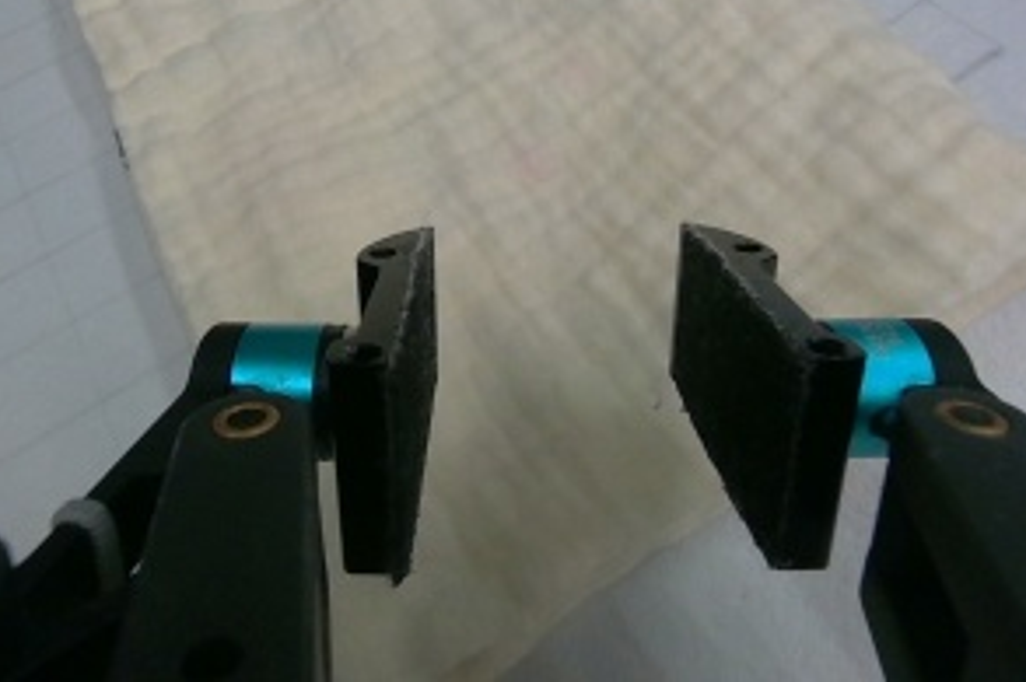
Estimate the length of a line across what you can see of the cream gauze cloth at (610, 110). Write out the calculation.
True size ≈ 15.8 cm
Edge pixels: (180, 294), (856, 6)
Size in the image = √((856 − 180)² + (294 − 6)²) = 735 px
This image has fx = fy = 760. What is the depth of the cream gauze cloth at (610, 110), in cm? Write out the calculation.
Depth = focal length × true size ÷ size in the image = 760 × 15.8 ÷ 735 = 16.3 cm
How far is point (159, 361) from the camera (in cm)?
14.4
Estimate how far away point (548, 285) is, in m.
0.14
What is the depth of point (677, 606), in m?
0.11
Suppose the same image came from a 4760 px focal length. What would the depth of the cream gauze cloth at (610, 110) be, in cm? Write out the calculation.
Depth = focal length × true size ÷ size in the image = 4760 × 15.8 ÷ 735 = 102.3 cm
